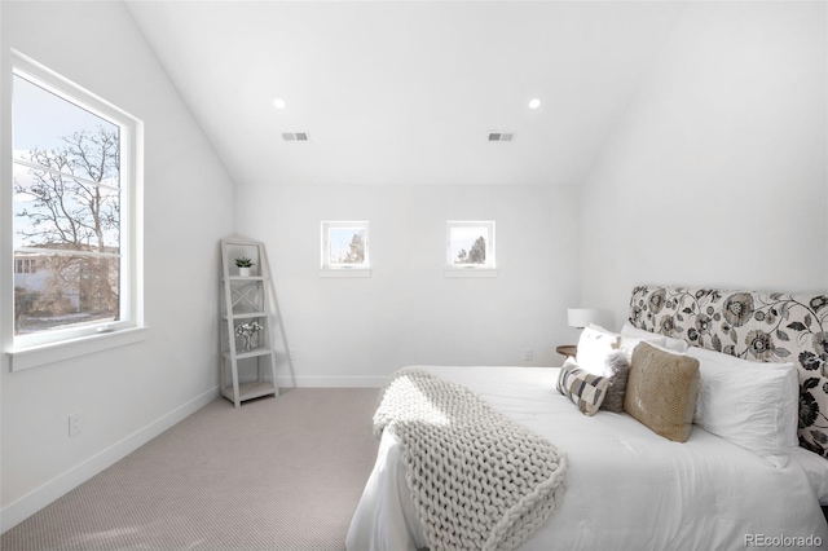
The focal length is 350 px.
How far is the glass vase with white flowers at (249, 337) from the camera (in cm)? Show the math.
Endpoints: (249, 321), (249, 351)
True size: about 31.1 cm
Size in pixels = 351 - 321 = 30 px
Depth = focal length * true size / size in pixels = 350 * 31.1 / 30 = 362.8 cm
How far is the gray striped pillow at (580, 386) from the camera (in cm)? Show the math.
Endpoints: (558, 374), (604, 400)
True size: about 27.9 cm
Size in pixels = sqrt((604 - 558)^2 + (400 - 374)^2) = 53 px
Depth = focal length * true size / size in pixels = 350 * 27.9 / 53 = 184.2 cm
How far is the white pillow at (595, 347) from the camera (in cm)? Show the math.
Endpoints: (605, 329), (590, 372)
True size: about 28.2 cm
Size in pixels = sqrt((605 - 590)^2 + (372 - 329)^2) = 46 px
Depth = focal length * true size / size in pixels = 350 * 28.2 / 46 = 214.6 cm
